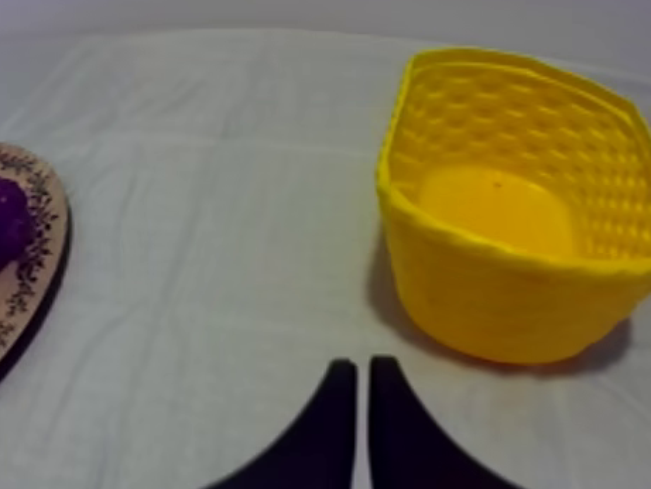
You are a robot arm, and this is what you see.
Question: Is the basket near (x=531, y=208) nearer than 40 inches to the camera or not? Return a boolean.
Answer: True

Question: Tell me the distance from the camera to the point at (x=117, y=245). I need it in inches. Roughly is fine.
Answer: ~14 inches.

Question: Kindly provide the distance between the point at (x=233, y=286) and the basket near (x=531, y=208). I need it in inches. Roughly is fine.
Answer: ~9 inches.

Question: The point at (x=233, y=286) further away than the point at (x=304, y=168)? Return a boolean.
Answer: False

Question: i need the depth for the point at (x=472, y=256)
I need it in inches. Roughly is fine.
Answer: ~9 inches.

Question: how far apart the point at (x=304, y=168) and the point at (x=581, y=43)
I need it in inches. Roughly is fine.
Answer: ~15 inches.

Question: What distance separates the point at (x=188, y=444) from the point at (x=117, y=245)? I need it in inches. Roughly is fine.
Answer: ~6 inches.

